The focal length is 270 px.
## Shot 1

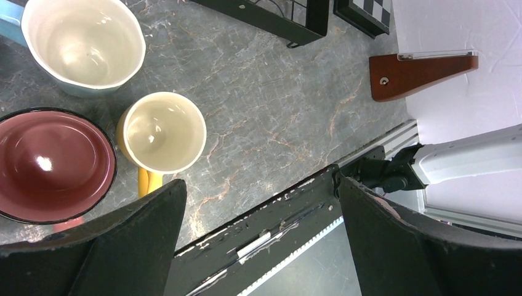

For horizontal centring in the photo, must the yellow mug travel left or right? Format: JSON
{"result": "right"}
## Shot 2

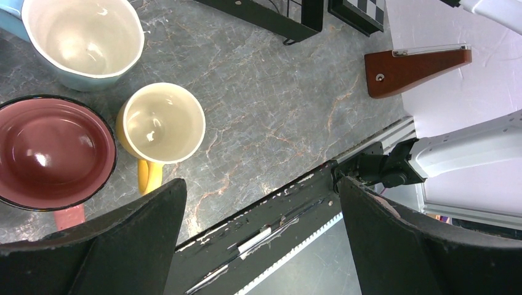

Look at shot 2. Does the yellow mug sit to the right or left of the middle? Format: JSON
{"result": "left"}
